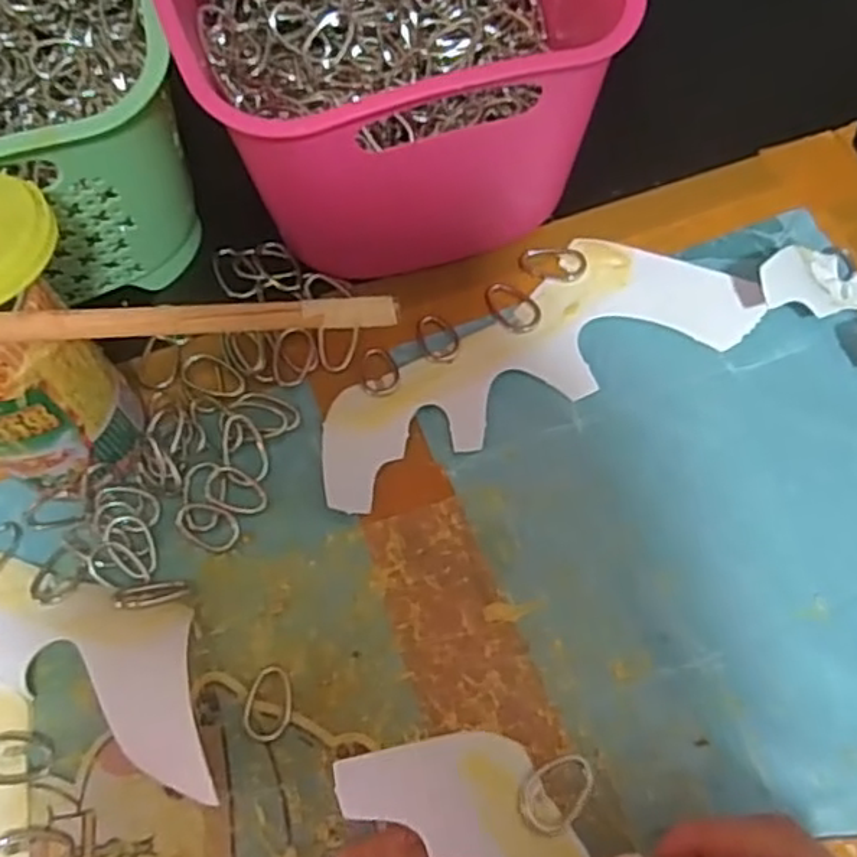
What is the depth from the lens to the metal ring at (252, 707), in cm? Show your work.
Edges: (278, 665), (262, 743)
Physical size across the line of sight ~ 3.2 cm
Size in the image = sqrt((278 - 262)**2 + (743 - 665)**2) = 80 px
Focal length ~ 810 px
Depth = focal length * physical size / size in the image = 810 * 3.2 / 80 = 32.4 cm
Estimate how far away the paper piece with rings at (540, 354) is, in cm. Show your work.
Edges: (326, 503), (763, 304)
Physical size across the line of sight ~ 23.2 cm
Size in the image = sqrt((763 - 326)**2 + (503 - 304)**2) = 480 px
Depth = focal length * physical size / size in the image = 810 * 23.2 / 480 = 39.1 cm
